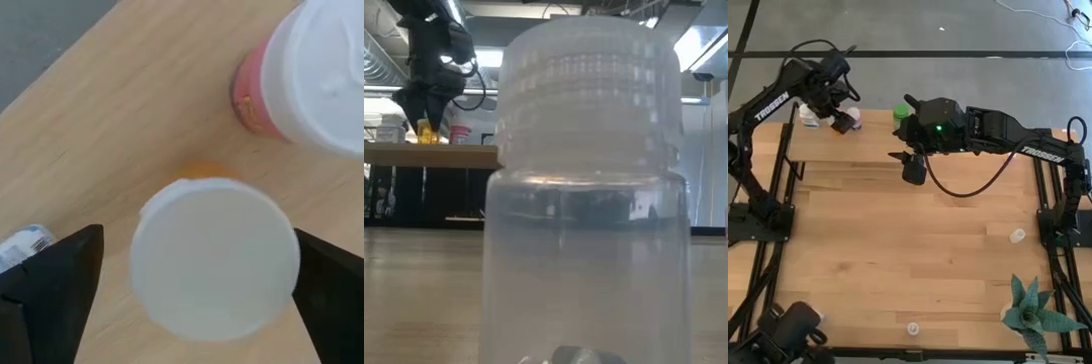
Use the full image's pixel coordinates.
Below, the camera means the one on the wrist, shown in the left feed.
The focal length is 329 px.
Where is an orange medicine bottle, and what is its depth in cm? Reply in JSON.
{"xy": [211, 258], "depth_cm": 8.3}
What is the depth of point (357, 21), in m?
0.062
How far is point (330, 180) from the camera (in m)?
0.143
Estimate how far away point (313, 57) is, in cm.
6.4
